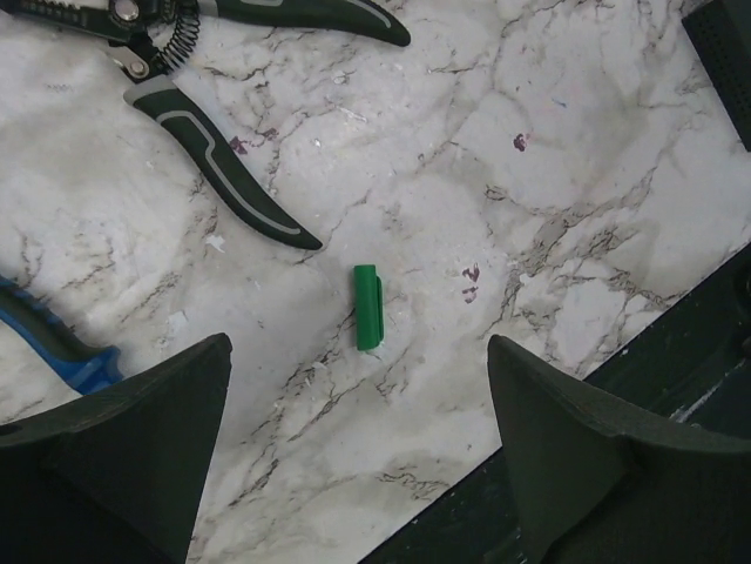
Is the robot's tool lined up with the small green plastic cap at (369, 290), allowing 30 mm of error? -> no
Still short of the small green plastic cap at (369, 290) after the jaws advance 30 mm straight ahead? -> yes
